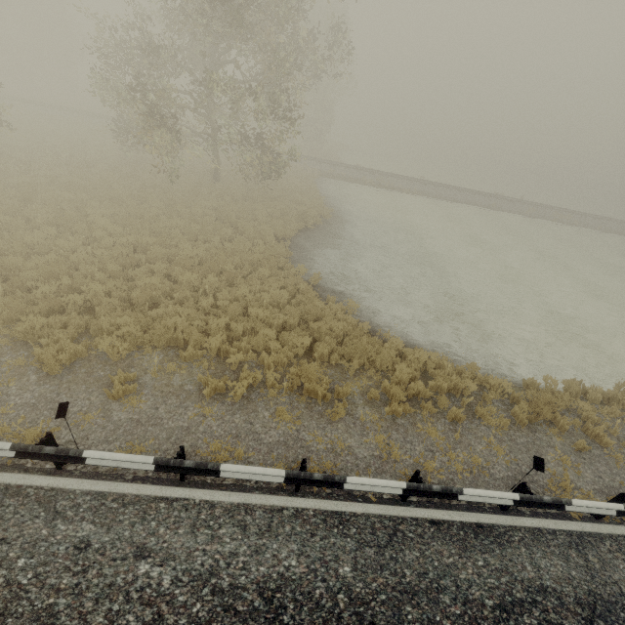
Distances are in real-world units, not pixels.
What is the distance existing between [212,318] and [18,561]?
6.04 m

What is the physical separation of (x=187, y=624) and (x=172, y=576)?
1.91ft

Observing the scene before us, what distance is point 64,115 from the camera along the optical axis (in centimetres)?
2975

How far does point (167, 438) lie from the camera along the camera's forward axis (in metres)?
6.07

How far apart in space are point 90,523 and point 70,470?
1151 mm

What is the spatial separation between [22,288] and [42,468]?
621 centimetres

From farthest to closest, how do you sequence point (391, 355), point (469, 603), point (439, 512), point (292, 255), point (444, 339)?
point (292, 255), point (444, 339), point (391, 355), point (439, 512), point (469, 603)

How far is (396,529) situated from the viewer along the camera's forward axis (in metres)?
5.30

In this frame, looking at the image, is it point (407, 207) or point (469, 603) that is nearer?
point (469, 603)

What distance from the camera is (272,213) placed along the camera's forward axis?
18.0m

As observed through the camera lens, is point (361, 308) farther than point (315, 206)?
No

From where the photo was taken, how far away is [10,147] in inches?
720

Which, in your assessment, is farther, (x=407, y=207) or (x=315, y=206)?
(x=407, y=207)

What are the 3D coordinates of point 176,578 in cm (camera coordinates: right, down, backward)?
(-186, 363, -426)

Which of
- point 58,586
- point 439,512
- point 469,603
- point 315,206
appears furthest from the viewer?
point 315,206

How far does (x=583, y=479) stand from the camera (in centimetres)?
701

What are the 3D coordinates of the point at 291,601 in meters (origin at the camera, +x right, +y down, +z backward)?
(-0.29, 3.95, -4.27)

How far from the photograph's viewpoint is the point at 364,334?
9.72 meters

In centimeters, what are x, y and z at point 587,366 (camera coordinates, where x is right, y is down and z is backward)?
(1041, 205, -1183)

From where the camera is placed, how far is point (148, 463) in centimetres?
473

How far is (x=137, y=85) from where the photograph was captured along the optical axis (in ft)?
48.0
